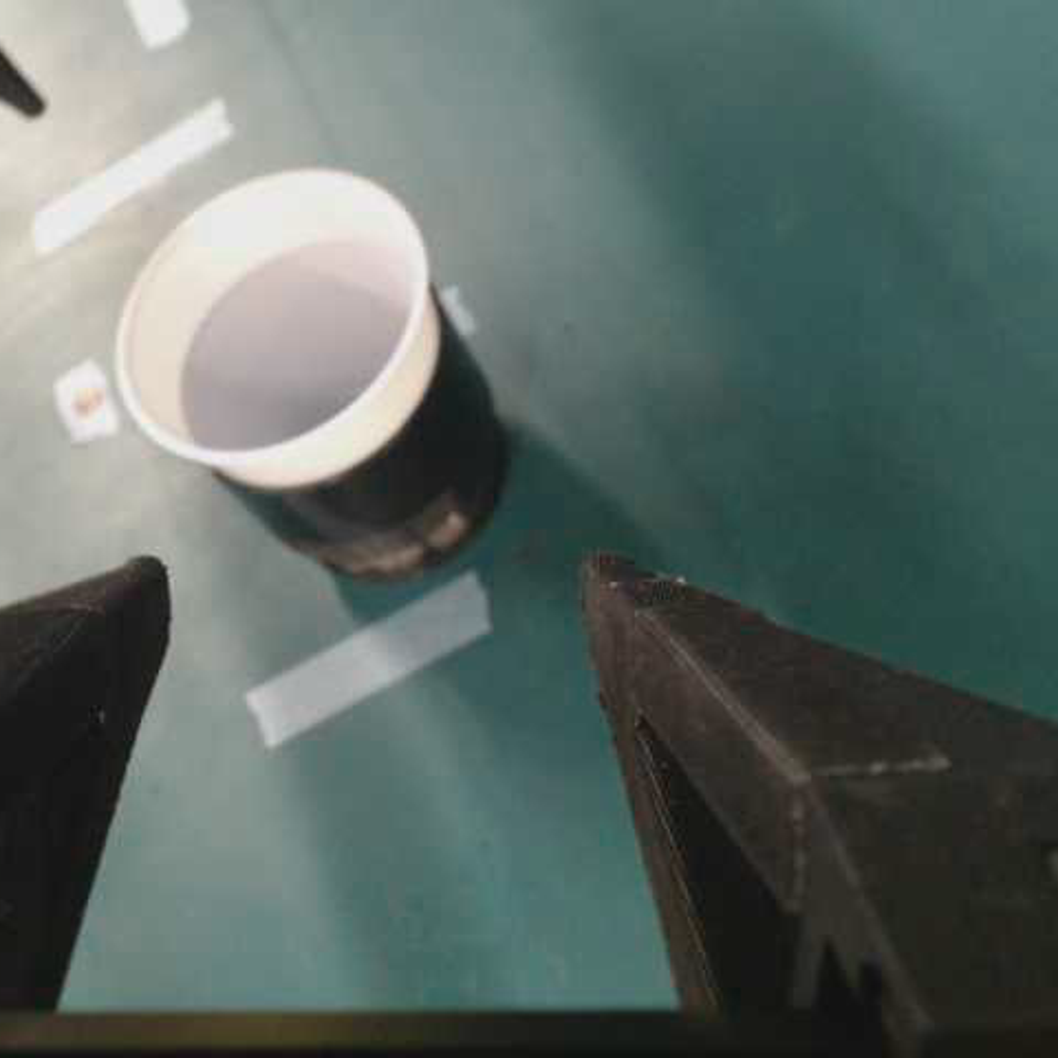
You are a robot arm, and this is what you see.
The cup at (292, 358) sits 343 millimeters from the camera.
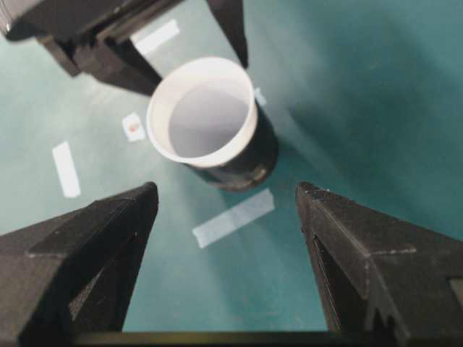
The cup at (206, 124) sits 326 millimeters from the camera.
